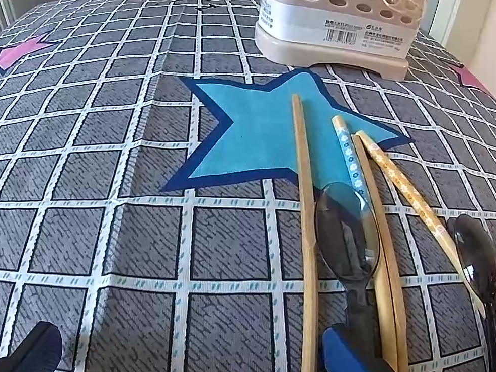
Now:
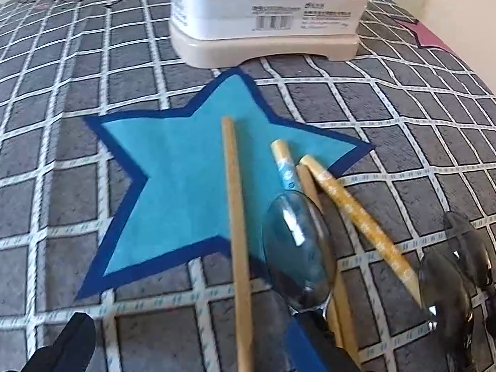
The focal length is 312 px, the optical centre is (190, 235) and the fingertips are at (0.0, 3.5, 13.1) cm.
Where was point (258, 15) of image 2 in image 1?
[329, 28]
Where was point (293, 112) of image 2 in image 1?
[350, 104]
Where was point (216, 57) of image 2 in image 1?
[292, 56]
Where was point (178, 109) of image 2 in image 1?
[259, 85]
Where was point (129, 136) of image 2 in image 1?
[218, 95]
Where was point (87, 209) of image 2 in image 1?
[179, 134]
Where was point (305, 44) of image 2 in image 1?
[363, 59]
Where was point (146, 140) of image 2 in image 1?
[232, 99]
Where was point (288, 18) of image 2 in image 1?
[352, 35]
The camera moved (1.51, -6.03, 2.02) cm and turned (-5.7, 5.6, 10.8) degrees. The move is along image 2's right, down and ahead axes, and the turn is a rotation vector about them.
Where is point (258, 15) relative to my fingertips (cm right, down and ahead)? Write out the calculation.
Same point in image 1: (329, 28)
Lens distortion: too large to triangulate
Depth by eye ≈ 16.4 cm
Right of the camera ≈ 4.5 cm
Down from the camera ≈ -14.5 cm
Offset = (right, down, depth) − fingertips = (4.5, -14.5, 16.4) − (0.0, 3.5, 13.1) = (4.5, -18.0, 3.3) cm
Between the fingers? no
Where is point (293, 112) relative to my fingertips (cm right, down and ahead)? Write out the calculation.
Same point in image 1: (350, 104)
Lens distortion: too large to triangulate
Depth by eye ≈ 17.5 cm
Right of the camera ≈ 6.4 cm
Down from the camera ≈ -7.6 cm
Offset = (right, down, depth) − fingertips = (6.4, -7.6, 17.5) − (0.0, 3.5, 13.1) = (6.4, -11.1, 4.4) cm
Between the fingers? no
